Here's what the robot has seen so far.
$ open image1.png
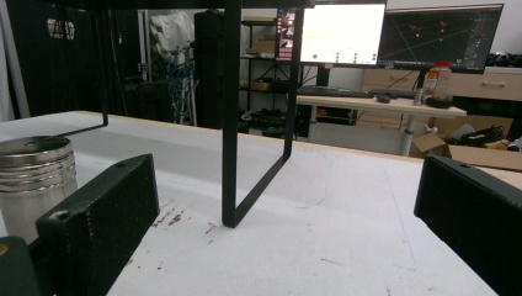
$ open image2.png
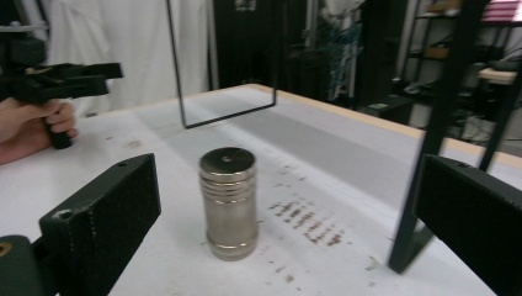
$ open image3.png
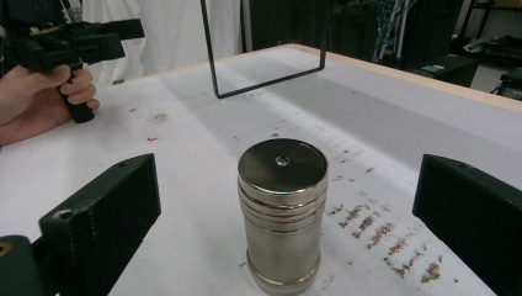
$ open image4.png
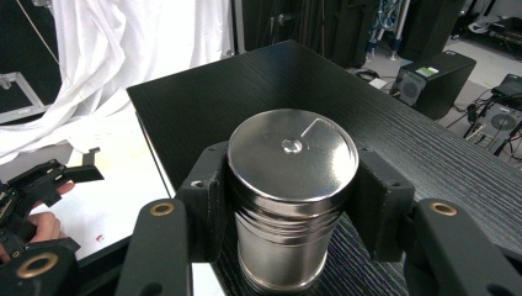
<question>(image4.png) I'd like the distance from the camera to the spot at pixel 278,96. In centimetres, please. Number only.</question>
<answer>24.1</answer>
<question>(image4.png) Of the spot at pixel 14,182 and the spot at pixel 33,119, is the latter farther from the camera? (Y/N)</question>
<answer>Y.</answer>
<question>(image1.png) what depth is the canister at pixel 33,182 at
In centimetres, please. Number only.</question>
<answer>15.1</answer>
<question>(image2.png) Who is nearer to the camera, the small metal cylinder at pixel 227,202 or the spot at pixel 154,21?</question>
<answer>small metal cylinder at pixel 227,202</answer>
